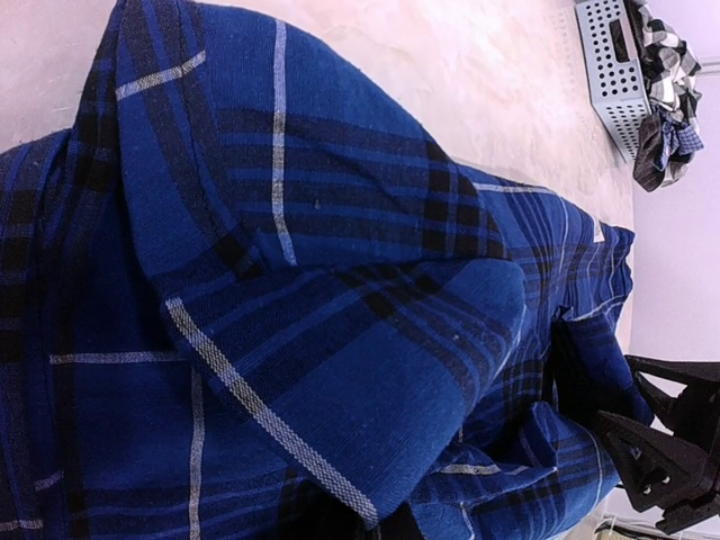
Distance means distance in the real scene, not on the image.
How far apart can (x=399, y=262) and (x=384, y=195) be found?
22 mm

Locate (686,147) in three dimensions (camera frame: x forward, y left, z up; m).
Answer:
(0.434, -0.486, 0.183)

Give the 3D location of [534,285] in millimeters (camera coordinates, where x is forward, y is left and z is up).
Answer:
(224, -104, -9)

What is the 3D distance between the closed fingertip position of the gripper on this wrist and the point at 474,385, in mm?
35

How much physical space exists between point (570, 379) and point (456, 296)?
192 millimetres

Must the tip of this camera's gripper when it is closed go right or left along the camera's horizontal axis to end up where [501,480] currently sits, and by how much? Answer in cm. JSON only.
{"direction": "right", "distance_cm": 6.4}

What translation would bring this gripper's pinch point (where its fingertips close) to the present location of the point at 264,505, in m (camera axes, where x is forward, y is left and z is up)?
(0.021, 0.034, -0.028)

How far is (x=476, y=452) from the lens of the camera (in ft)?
0.553

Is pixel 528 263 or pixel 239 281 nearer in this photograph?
pixel 239 281

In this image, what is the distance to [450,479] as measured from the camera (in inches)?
6.00

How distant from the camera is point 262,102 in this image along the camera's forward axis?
0.093m

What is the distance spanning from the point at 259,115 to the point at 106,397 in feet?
0.268

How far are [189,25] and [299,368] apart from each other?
0.282 feet

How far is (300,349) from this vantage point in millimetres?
90

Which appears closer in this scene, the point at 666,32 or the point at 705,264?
the point at 666,32

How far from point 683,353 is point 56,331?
2.964 ft

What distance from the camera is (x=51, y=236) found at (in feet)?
0.230

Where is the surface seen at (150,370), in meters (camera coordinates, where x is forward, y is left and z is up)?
(0.091, 0.055, -0.026)

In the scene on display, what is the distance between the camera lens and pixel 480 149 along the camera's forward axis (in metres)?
0.240

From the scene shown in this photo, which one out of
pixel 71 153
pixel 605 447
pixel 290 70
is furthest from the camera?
pixel 605 447

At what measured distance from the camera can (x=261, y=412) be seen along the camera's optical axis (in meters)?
0.076

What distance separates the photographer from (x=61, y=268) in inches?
2.89

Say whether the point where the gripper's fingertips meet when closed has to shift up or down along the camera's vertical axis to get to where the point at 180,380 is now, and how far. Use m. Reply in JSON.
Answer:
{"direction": "up", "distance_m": 0.021}

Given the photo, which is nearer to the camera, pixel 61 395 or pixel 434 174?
pixel 61 395

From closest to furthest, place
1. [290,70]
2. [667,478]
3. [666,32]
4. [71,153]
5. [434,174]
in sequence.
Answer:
[71,153] → [290,70] → [434,174] → [667,478] → [666,32]

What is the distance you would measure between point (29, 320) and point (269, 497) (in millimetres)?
93

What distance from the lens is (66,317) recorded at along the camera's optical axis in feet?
0.249
